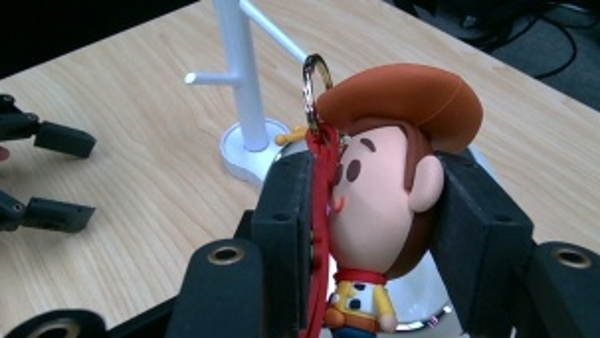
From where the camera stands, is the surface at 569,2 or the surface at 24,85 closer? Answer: surface at 24,85
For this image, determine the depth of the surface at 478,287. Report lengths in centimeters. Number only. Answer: 7.3
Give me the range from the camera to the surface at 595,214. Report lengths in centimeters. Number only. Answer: 30.0
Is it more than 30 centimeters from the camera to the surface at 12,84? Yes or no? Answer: yes
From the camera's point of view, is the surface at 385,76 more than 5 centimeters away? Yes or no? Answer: yes
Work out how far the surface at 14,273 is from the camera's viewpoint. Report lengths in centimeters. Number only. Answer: 31.3
